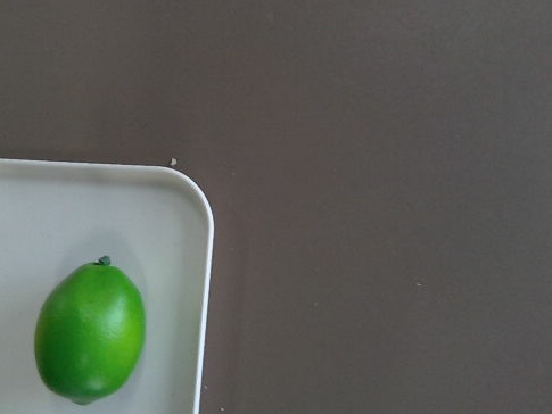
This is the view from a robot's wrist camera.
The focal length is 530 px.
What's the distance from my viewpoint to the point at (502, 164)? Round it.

I'd estimate 11 in.

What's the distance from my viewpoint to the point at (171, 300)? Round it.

I'd estimate 12 in.

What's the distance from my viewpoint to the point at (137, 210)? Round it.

I'd estimate 12 in.

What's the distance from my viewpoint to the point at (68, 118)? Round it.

I'd estimate 12 in.

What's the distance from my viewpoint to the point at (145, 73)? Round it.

I'd estimate 12 in.

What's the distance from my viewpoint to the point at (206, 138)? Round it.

I'd estimate 12 in.

